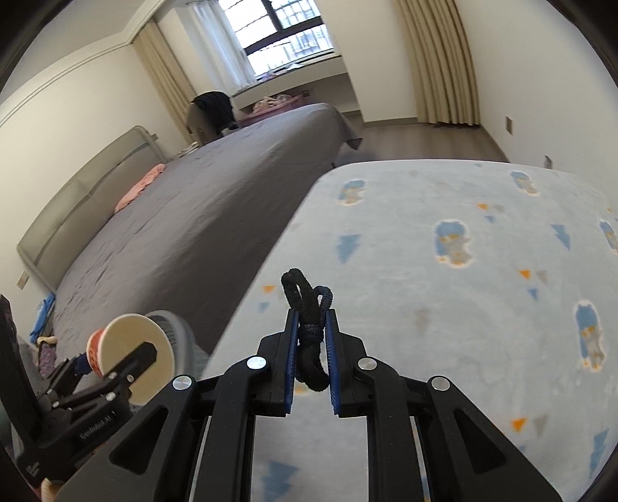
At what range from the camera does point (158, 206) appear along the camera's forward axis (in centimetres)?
84.9

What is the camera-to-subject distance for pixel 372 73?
4.812 ft

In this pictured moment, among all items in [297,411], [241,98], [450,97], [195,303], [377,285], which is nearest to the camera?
[297,411]

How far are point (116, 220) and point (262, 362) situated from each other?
6.738 ft

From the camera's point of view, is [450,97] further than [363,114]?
No

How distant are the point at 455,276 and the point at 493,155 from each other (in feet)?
4.739

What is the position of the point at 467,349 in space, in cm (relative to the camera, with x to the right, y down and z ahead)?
(15.2, 8.2, 18.1)

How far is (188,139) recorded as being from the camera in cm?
248.7

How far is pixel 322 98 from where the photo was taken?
87.95 inches

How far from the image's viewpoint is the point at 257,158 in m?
0.752

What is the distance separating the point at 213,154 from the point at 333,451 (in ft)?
4.481

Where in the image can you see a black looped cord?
[309, 328]

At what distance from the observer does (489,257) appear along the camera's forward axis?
0.764 feet

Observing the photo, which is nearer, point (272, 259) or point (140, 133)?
point (272, 259)

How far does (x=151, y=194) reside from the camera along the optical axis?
1.222m

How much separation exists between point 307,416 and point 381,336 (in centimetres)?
11.0

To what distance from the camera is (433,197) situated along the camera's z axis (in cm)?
33.6

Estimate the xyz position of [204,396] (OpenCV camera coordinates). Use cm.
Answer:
(-3.6, 4.5, 6.6)
